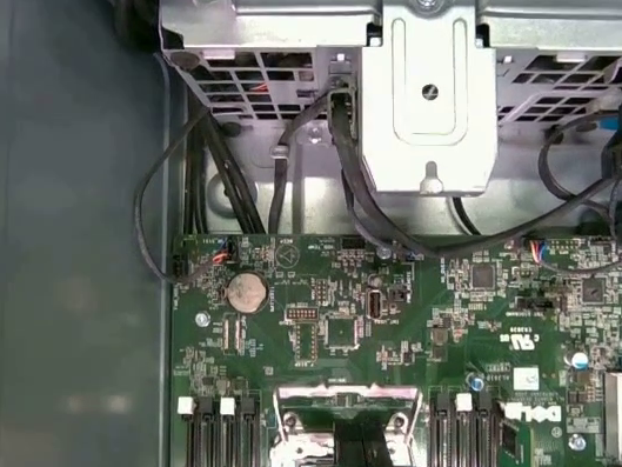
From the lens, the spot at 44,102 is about 14.3 cm away.
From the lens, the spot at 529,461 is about 20.1 cm away.
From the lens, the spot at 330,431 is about 23.0 cm away.
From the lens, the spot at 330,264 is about 24.3 cm away.
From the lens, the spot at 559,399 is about 23.3 cm away.
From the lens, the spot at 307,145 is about 26.3 cm away.
